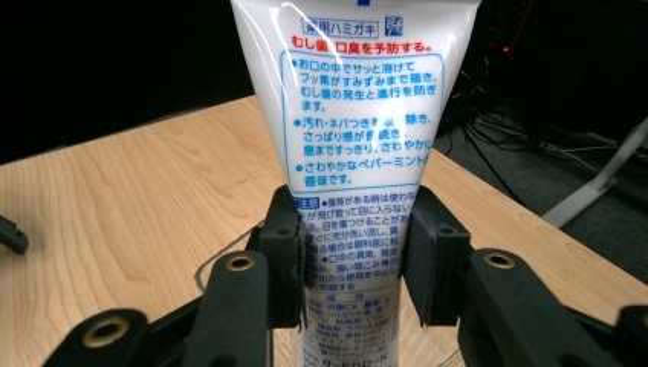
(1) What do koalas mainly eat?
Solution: Eucalyptus leaves
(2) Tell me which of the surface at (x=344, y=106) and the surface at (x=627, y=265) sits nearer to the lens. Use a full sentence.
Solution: Comparing the surface at (x=344, y=106) with the surface at (x=627, y=265), the nearer to the camera is the surface at (x=344, y=106).
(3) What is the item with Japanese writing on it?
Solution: It is a tube of toothpaste.
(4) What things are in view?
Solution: Toothpaste tube, gripper jaws, table, cables
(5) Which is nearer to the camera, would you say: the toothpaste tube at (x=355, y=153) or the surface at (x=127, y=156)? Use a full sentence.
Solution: In this photo, of the toothpaste tube at (x=355, y=153) and the surface at (x=127, y=156), the one closer to the camera is the toothpaste tube at (x=355, y=153).
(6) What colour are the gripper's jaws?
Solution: The gripper's jaws are black.
